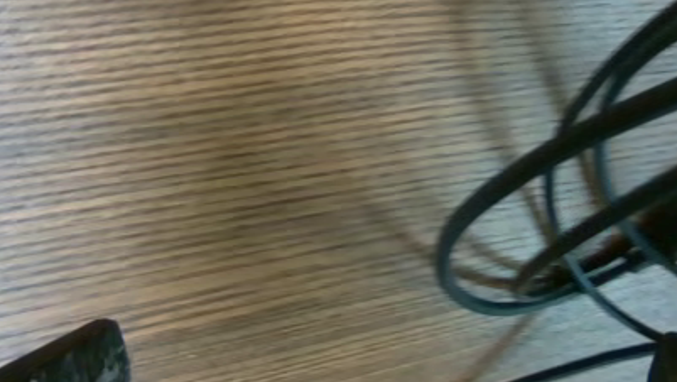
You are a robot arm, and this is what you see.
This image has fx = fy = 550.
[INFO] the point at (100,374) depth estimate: 0.09 m.
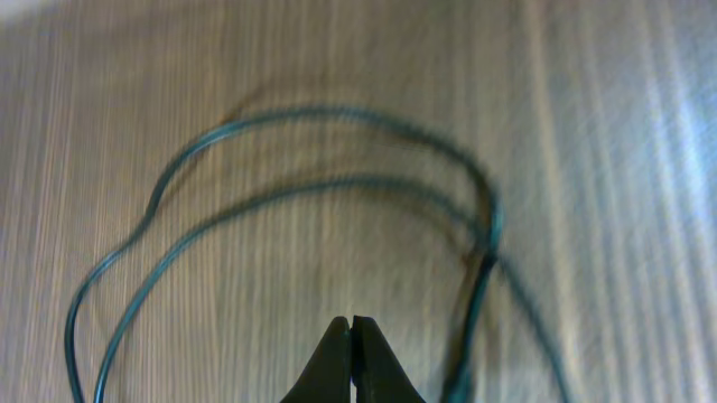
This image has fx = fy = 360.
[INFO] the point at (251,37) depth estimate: 0.16 m.
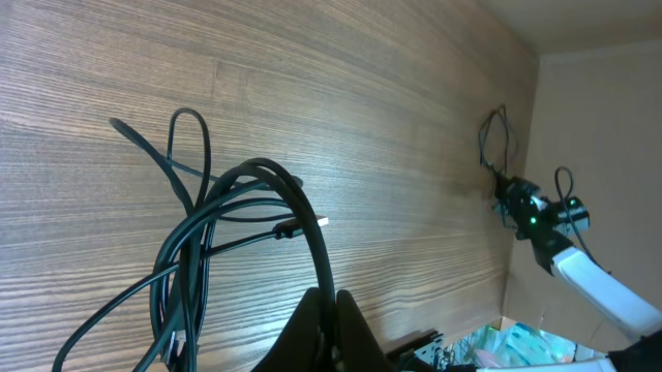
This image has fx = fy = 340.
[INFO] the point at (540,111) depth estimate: 0.97 m.
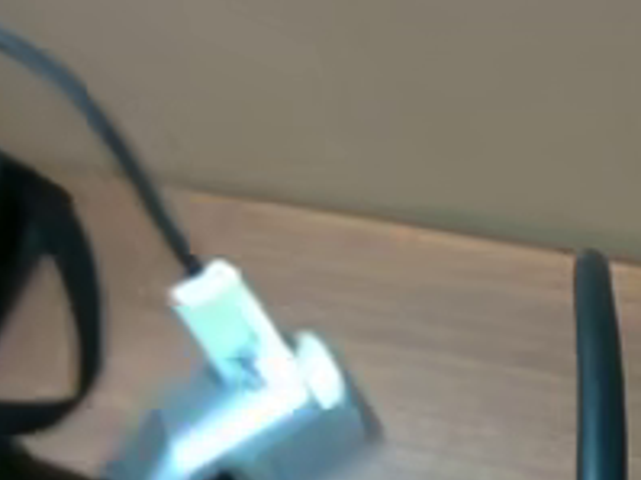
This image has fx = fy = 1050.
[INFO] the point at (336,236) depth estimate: 0.79 m.
